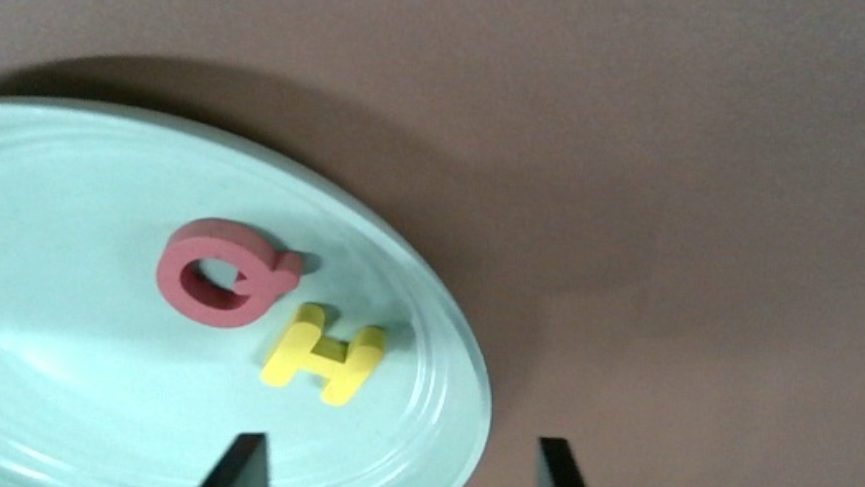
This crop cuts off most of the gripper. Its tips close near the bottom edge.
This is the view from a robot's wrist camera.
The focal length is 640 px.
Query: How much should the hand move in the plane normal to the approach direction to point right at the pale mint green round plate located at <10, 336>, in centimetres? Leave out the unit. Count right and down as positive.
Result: (-12.7, -2.9)
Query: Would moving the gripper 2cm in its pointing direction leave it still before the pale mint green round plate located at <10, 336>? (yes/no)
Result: Yes.
